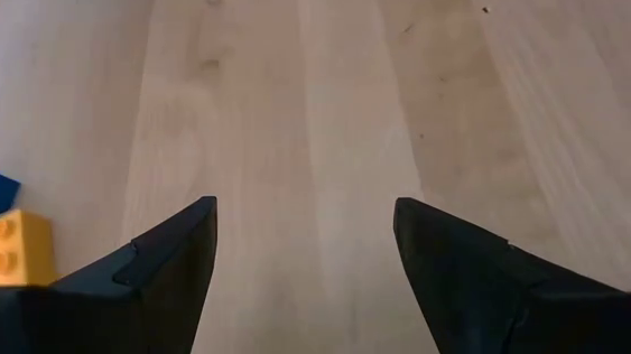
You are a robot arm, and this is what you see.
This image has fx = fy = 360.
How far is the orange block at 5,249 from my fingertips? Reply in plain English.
Straight-line range from the fingertips to the orange block at 5,249: 13.9 centimetres.

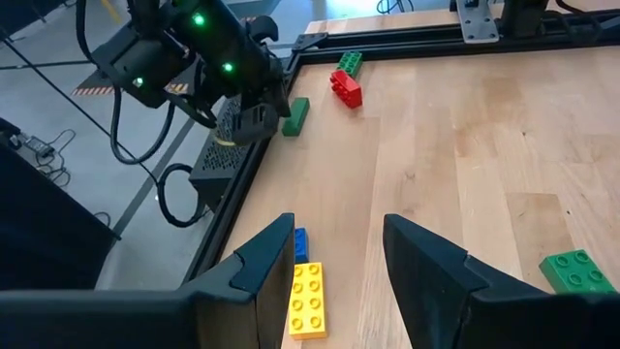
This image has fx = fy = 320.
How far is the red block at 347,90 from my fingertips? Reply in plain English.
Straight-line range from the fingertips to the red block at 347,90: 38.5 centimetres.

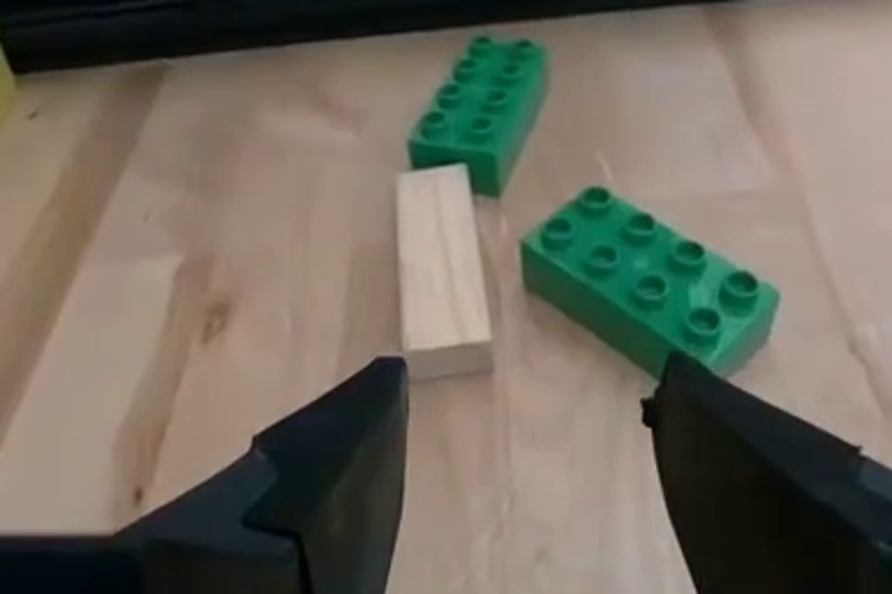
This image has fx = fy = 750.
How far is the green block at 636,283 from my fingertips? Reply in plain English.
Straight-line range from the fingertips to the green block at 636,283: 8.9 centimetres.

